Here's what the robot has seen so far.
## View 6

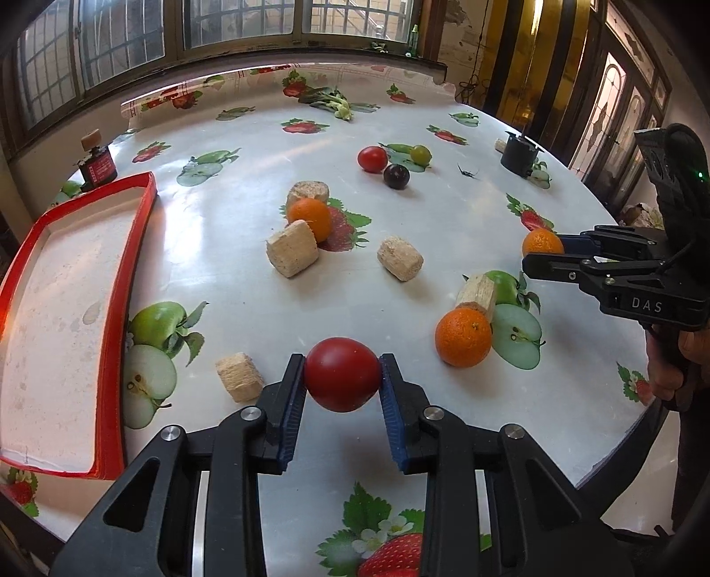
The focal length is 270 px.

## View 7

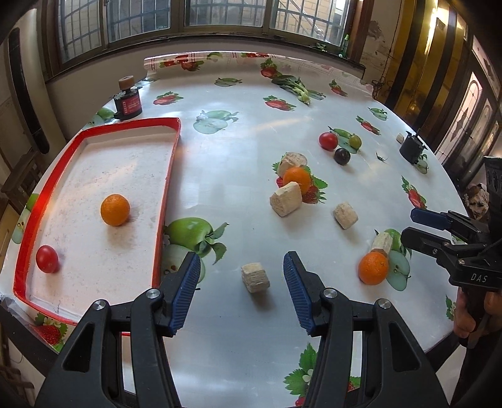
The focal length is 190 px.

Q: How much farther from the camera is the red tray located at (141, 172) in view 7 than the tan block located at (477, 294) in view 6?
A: 72 mm
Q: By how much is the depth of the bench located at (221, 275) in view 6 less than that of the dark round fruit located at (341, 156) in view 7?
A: 89 mm
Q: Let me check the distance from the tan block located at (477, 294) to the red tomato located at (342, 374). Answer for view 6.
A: Approximately 111 mm
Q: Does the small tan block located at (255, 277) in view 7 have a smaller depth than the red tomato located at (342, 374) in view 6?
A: No
